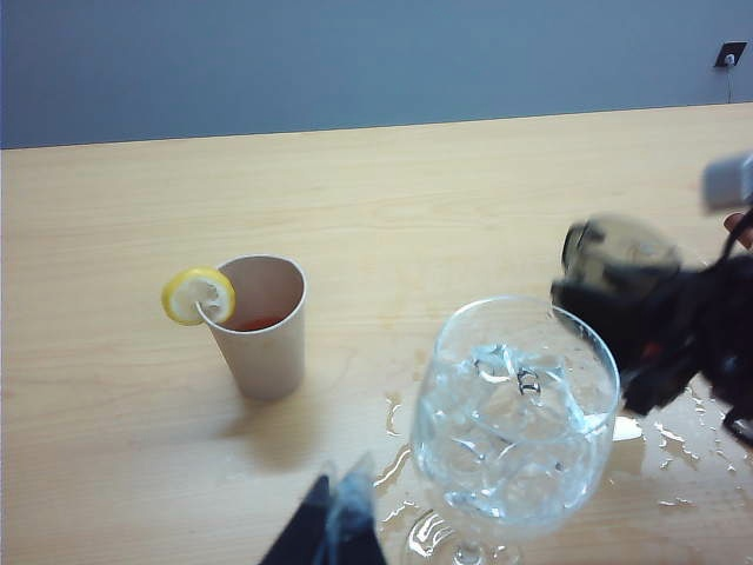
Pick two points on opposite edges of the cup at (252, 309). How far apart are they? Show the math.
True size ~ 10.6 cm
Opposite edges: (250, 396), (254, 255)
Apparent size = sqrt((254 - 250)**2 + (396 - 255)**2) = 141 px
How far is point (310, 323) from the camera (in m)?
0.464
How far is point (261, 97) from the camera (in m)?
1.418
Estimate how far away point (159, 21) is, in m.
1.241
